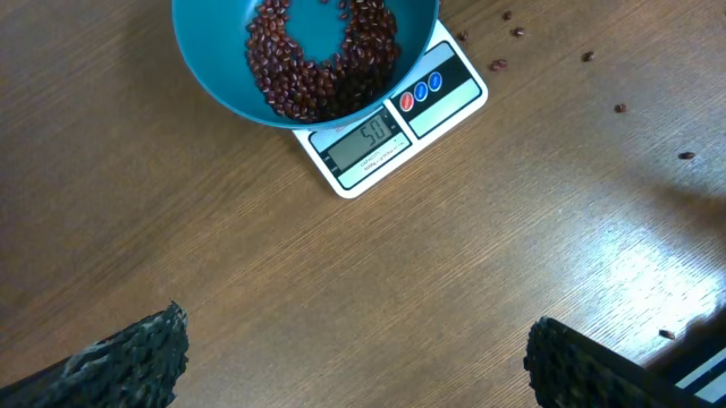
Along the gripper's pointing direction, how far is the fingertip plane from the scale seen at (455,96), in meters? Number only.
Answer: 0.243
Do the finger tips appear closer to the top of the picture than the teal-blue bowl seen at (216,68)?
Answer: no
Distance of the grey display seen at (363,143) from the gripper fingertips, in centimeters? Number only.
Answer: 22.4
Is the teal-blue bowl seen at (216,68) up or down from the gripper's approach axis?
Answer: up
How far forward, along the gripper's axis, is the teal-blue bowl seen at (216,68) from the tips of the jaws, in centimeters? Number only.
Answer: 22.2
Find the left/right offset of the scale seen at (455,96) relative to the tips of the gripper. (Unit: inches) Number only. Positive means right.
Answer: 3.0
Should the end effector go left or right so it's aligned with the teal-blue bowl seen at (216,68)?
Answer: left
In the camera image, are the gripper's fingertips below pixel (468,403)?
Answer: no
